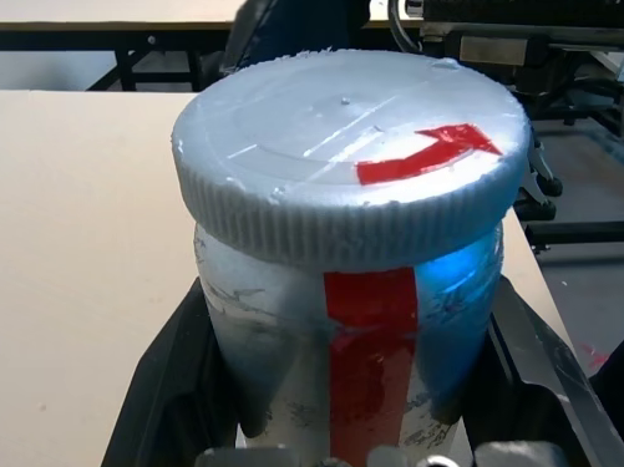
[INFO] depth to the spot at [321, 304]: 77 mm
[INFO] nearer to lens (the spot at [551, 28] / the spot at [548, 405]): the spot at [548, 405]
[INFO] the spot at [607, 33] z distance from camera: 137 mm
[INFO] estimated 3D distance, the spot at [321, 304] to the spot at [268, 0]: 86 mm
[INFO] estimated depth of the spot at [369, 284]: 75 mm
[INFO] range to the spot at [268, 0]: 126 mm
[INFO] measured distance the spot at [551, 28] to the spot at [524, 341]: 99 mm
